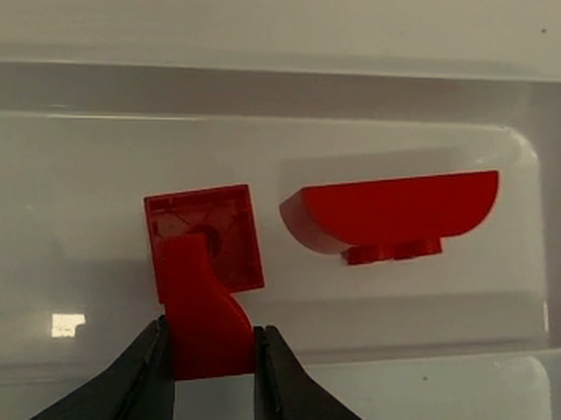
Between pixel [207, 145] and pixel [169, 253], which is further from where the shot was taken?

Pixel [207, 145].

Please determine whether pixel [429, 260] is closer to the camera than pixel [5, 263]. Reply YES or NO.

NO.

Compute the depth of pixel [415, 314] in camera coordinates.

~21 cm.

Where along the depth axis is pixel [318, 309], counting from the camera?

~21 cm.

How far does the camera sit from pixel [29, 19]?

~21 cm.

